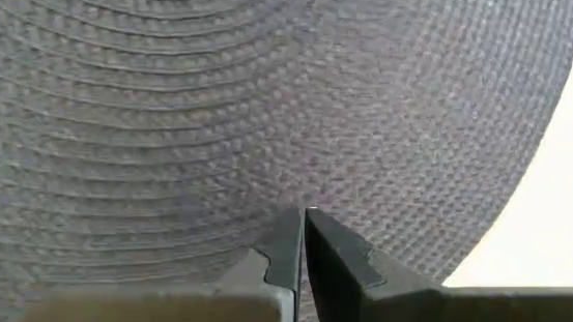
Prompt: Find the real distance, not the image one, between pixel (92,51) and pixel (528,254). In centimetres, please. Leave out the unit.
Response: 21

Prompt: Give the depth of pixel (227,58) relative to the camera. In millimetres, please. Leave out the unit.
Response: 107

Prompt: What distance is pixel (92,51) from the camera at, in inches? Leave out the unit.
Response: 4

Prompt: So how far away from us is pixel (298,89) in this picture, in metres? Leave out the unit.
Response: 0.12

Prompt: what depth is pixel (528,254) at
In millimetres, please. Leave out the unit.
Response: 173

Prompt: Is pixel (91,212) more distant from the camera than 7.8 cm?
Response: Yes

